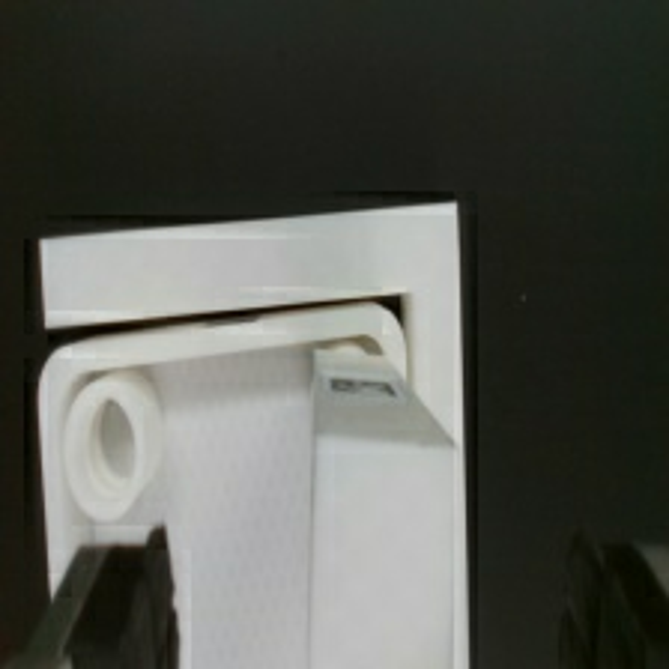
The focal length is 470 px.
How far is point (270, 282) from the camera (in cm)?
19.7
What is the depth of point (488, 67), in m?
0.222
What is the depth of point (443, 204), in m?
0.202
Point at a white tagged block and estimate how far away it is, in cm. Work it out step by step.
Pixel: (383, 485)
Edge pixels: (316, 510), (453, 512)
Span in pixels = sqrt((453 - 316)^2 + (512 - 510)^2) = 137 px
Actual span ≈ 2.9 cm
Depth = focal length * actual span / span in pixels = 470 * 2.9 / 137 = 9.9 cm
